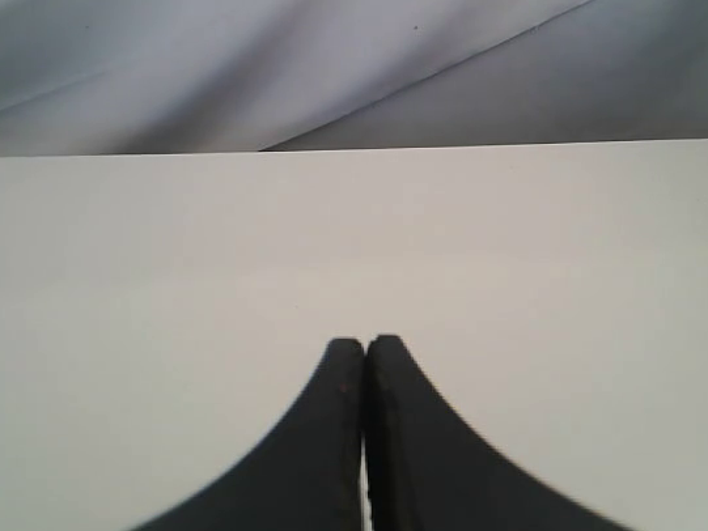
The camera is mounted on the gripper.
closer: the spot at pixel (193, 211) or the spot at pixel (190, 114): spot at pixel (193, 211)
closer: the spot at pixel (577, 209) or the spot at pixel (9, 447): spot at pixel (9, 447)
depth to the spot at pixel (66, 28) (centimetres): 86
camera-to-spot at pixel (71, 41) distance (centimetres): 87
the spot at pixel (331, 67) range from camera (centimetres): 92
